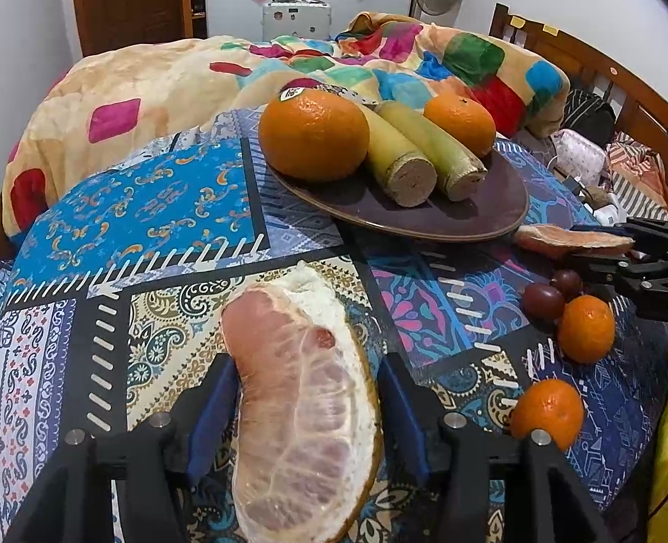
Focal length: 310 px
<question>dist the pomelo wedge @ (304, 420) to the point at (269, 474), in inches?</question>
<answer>The actual distance between the pomelo wedge @ (304, 420) and the point at (269, 474) is close to 0.9 in.</answer>
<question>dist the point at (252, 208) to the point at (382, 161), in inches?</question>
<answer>The actual distance between the point at (252, 208) and the point at (382, 161) is close to 3.3 in.</answer>
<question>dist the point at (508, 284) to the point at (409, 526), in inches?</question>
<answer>The actual distance between the point at (508, 284) and the point at (409, 526) is close to 5.4 in.</answer>
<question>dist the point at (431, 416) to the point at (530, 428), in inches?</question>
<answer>The actual distance between the point at (431, 416) and the point at (530, 428) is close to 2.1 in.</answer>
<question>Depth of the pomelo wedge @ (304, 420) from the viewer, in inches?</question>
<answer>The camera sees the pomelo wedge @ (304, 420) at a depth of 3.6 in.</answer>
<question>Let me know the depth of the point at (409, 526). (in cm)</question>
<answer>Seen from the camera, the point at (409, 526) lies at a depth of 8.0 cm.</answer>
